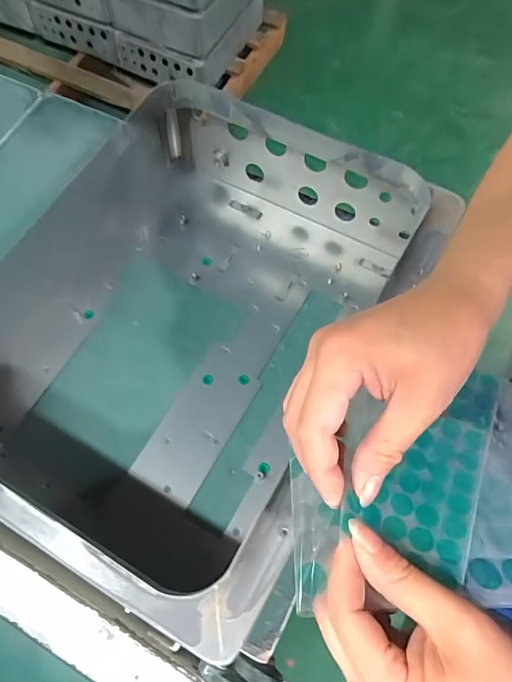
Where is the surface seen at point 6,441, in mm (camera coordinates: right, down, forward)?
(-260, 105, 418)

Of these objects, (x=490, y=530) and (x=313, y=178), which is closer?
(x=490, y=530)

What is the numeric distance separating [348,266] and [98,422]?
0.361 meters

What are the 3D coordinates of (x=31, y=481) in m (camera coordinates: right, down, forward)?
(-0.225, 0.140, 0.398)

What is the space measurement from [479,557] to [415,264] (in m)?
0.266

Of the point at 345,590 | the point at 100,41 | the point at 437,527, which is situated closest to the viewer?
the point at 345,590

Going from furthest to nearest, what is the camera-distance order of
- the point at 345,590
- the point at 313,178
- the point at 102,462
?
1. the point at 313,178
2. the point at 102,462
3. the point at 345,590

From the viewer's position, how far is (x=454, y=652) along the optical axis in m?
0.157

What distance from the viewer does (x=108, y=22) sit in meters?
1.508

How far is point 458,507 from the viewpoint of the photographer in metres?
0.214

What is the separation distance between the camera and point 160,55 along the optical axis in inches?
60.42

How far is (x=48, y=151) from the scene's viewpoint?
0.615 meters

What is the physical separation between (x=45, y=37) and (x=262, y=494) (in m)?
1.961

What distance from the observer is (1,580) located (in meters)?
0.352

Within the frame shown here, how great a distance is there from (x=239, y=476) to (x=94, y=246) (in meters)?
0.305

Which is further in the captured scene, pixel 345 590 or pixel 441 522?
pixel 441 522

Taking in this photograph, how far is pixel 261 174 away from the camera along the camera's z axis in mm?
557

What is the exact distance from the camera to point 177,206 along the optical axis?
22.24 inches

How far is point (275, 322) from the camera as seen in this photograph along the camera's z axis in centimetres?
50.5

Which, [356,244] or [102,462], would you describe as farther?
[356,244]

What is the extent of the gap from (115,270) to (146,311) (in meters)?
0.061

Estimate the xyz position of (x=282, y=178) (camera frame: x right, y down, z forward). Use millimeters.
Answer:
(28, -187, 546)

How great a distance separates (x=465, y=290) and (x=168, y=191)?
0.442 m
